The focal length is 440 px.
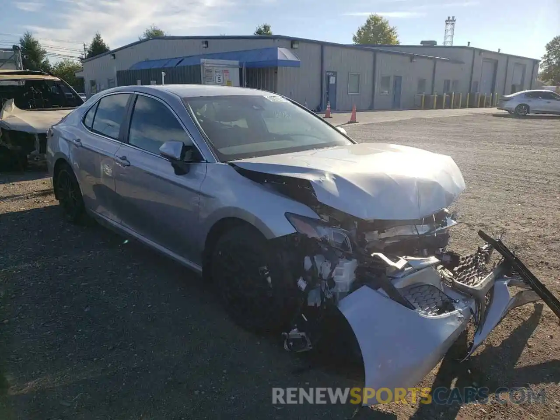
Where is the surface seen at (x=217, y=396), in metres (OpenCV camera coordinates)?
(-0.37, 1.09, 2.56)

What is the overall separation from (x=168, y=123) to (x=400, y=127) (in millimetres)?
15268

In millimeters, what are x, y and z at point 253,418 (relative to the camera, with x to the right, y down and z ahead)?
(-143, 1144, 2393)

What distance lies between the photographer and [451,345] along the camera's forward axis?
2.45 m

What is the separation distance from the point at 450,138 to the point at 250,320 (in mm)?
12307

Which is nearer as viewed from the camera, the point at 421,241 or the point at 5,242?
the point at 421,241

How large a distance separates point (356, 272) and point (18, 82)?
32.8ft

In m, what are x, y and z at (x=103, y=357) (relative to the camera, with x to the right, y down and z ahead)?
(-1.18, 0.98, 2.91)

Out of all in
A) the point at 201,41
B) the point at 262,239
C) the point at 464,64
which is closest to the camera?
the point at 262,239

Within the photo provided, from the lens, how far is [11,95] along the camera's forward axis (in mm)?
9625

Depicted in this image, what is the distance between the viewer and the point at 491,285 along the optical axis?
2859 millimetres

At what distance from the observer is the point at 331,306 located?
2.57 meters

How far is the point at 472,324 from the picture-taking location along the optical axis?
2.76 m

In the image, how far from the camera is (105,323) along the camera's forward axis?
3314mm

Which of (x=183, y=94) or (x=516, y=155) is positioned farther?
(x=516, y=155)

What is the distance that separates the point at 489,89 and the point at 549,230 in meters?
48.8

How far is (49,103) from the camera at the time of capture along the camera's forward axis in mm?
10031

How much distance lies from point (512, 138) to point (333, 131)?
11.8 metres

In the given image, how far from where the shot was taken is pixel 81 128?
4949 millimetres

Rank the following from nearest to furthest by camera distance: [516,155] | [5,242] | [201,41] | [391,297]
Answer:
[391,297] < [5,242] < [516,155] < [201,41]

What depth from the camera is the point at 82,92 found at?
50344mm

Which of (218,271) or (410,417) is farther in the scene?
(218,271)

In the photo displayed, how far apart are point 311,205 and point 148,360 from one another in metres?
1.48
